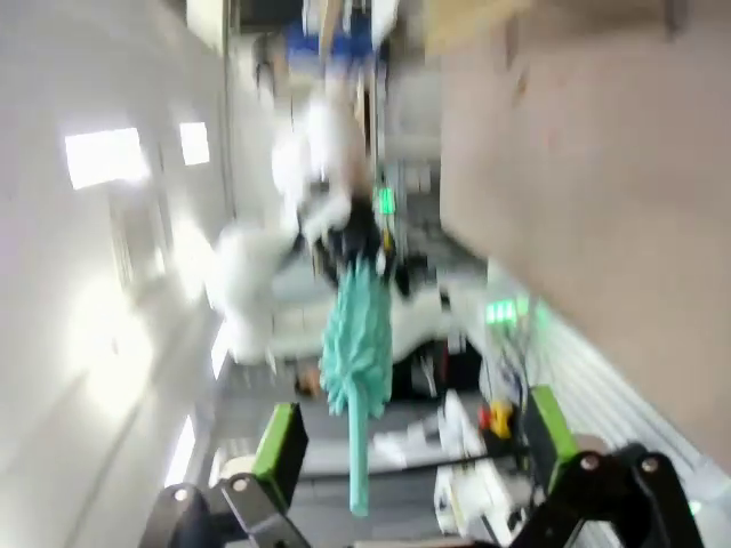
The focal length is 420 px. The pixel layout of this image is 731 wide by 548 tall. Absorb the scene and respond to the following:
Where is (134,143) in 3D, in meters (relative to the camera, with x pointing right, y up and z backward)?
(-1.719, 1.094, -2.773)

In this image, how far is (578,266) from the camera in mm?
523

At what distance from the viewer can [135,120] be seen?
108.35 inches

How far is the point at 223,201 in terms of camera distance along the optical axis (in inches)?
209.48

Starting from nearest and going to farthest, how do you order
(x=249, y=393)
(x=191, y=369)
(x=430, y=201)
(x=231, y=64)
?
1. (x=430, y=201)
2. (x=191, y=369)
3. (x=249, y=393)
4. (x=231, y=64)

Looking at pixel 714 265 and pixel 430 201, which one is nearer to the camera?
pixel 714 265

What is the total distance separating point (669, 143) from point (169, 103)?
4.025 metres

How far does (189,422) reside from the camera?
357.8cm

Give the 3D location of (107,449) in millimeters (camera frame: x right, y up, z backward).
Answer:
(-1561, -1034, -2142)

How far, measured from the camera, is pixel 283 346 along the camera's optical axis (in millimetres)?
954

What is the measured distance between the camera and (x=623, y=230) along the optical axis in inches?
16.54

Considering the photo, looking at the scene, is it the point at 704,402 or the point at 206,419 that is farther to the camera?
the point at 206,419

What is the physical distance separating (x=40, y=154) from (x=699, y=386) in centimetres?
252.3

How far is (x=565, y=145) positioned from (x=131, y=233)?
2999 mm

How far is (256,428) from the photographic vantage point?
3.990m

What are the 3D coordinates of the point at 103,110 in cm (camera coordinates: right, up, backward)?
(-170.1, 117.3, -225.8)

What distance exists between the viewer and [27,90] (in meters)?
1.436

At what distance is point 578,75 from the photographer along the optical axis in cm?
45.2

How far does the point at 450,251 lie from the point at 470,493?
1.608 meters

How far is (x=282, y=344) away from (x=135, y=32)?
3113 mm

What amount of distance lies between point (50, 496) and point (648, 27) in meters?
2.567

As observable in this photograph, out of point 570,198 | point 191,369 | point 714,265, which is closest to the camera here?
point 714,265

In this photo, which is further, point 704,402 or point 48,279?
point 48,279
